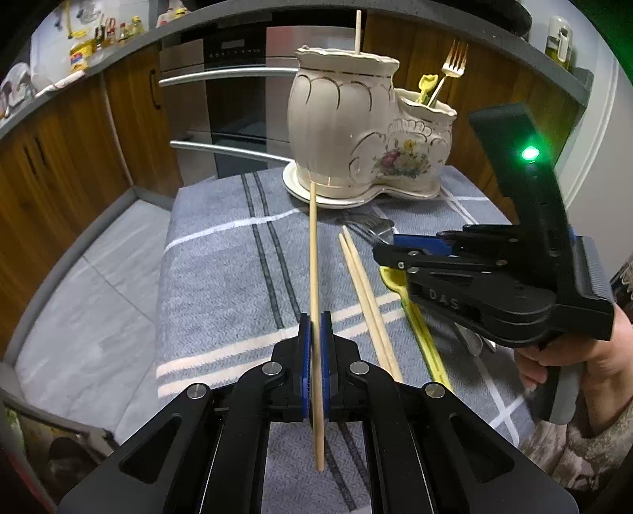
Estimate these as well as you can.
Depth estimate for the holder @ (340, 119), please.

Approximately 15.5 centimetres.

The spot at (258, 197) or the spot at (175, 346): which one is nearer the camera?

The spot at (175, 346).

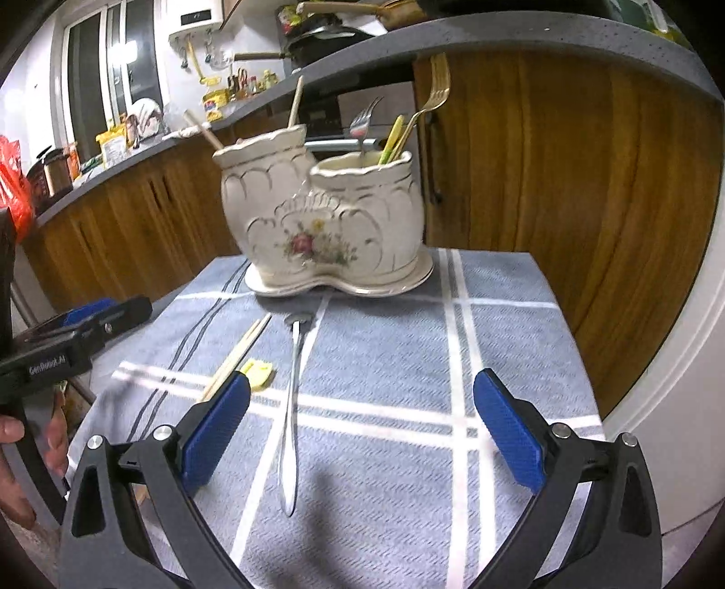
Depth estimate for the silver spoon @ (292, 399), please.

Approximately 17.5 centimetres.

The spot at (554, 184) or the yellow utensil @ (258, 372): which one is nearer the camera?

The yellow utensil @ (258, 372).

